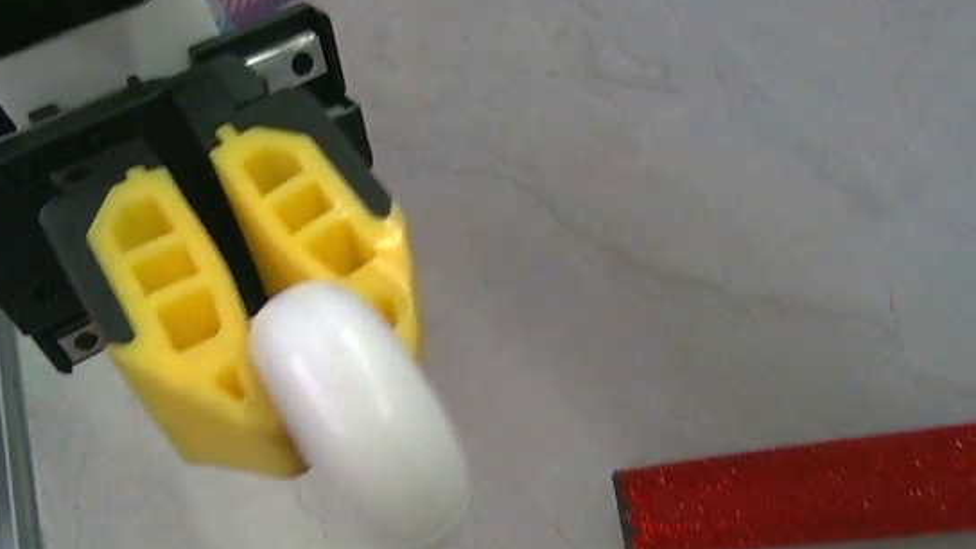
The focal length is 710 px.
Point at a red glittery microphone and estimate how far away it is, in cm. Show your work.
Location: (906, 483)
Endpoints: (793, 447), (805, 543)
Apparent size = √((805 - 793)² + (543 - 447)²) = 97 px
True size ≈ 3.7 cm
Distance = focal length · true size / apparent size = 710 · 3.7 / 97 = 27.1 cm
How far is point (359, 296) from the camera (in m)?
0.108
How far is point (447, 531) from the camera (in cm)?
10.6
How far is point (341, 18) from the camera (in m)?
0.589
